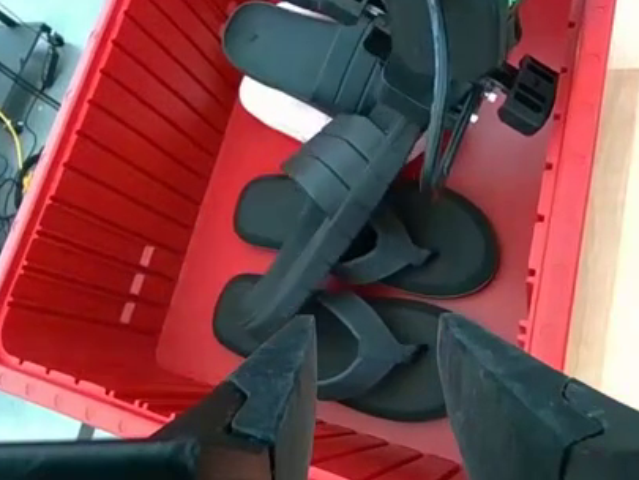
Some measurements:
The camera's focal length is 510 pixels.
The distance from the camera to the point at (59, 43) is 263.1 cm.
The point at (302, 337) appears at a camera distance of 9.2 cm.
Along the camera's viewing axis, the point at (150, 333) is 58.4 cm out.
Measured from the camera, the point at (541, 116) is 34.4 cm away.
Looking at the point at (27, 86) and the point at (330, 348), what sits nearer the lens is the point at (330, 348).
